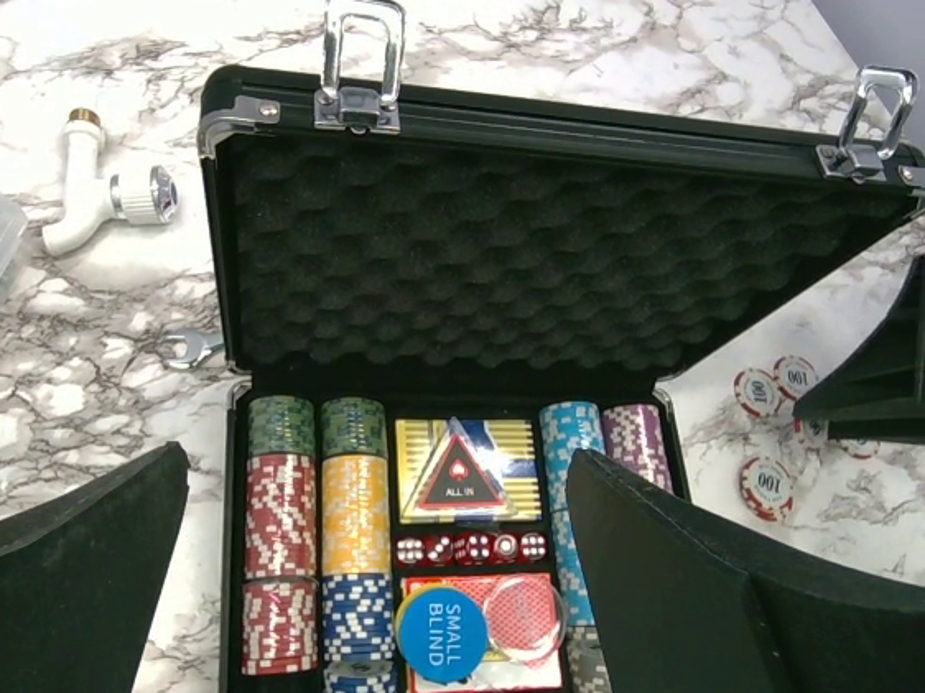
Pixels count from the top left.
Planning a pinch grasp: is the blue disc narrower than the 10 centimeters finger gap? Yes or no?

Yes

Order the small wrench and the red card deck by distance to the camera: which is closest?

The red card deck

Which is closest to the camera between the white pipe fitting and the black silver-trimmed briefcase?

The black silver-trimmed briefcase

